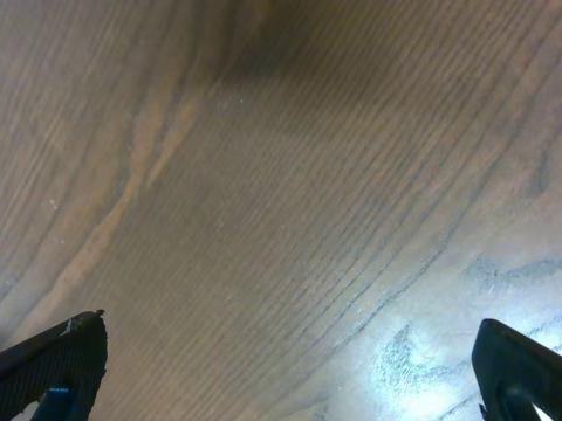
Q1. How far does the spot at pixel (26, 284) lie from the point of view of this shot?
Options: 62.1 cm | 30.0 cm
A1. 30.0 cm

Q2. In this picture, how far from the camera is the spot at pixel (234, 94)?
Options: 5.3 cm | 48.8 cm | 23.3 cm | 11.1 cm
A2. 23.3 cm

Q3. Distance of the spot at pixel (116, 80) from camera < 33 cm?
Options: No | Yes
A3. Yes

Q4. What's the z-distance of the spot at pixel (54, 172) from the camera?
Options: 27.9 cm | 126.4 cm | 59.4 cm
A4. 27.9 cm

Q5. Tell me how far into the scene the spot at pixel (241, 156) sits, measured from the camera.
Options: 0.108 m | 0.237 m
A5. 0.237 m

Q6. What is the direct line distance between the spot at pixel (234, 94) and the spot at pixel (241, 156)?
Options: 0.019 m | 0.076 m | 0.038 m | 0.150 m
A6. 0.038 m

